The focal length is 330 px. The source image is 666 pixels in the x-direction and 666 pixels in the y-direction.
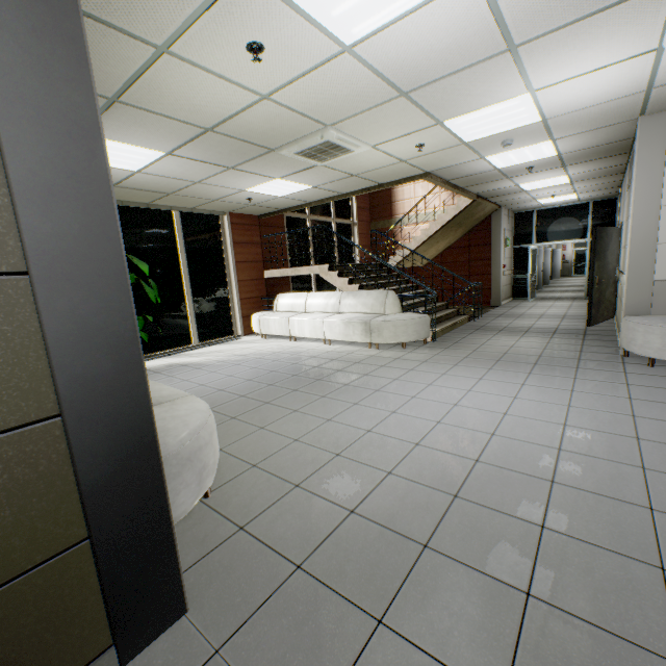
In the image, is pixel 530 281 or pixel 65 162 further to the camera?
pixel 530 281

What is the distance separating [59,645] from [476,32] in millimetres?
4305

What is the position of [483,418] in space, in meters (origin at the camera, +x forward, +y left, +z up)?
(3.32, -1.50, -0.86)

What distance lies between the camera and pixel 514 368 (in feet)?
15.6

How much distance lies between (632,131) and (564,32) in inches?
140

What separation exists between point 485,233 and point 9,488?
41.5 ft

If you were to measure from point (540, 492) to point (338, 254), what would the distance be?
1132 cm

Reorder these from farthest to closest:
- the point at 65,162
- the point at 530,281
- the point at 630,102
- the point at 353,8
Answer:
1. the point at 530,281
2. the point at 630,102
3. the point at 353,8
4. the point at 65,162

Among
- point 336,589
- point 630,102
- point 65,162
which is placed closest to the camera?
point 65,162

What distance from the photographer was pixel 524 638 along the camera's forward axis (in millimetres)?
1373

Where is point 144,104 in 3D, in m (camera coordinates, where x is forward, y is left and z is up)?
(3.26, 1.85, 2.24)

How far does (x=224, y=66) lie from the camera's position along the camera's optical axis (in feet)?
9.08

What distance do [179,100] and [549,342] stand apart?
6607mm

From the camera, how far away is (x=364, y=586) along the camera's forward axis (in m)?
1.65

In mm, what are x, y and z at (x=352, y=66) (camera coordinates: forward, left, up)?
(2895, -167, 2320)

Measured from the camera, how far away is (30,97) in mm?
1065

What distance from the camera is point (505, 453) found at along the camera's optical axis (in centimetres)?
270

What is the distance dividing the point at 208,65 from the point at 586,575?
13.8 ft

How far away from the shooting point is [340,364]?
18.5 feet

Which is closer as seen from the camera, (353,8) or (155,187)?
(353,8)

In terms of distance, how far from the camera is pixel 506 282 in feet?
40.1

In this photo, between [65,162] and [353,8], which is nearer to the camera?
[65,162]

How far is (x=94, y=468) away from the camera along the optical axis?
1.26m
